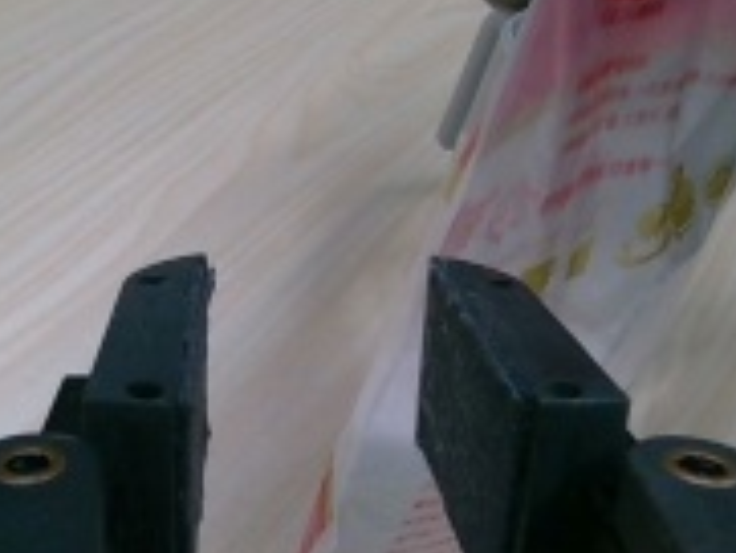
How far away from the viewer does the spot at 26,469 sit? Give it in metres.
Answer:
That's 0.069 metres.
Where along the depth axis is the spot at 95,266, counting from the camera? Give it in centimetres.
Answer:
31.6 centimetres, roughly.
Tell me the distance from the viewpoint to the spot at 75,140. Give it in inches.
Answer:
It's about 14.3 inches away.
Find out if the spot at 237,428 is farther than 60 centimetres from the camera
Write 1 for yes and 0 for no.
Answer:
0
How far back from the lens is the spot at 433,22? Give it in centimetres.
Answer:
I'd say 50.3 centimetres.
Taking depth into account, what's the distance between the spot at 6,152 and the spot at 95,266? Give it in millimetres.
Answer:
About 75 millimetres apart.
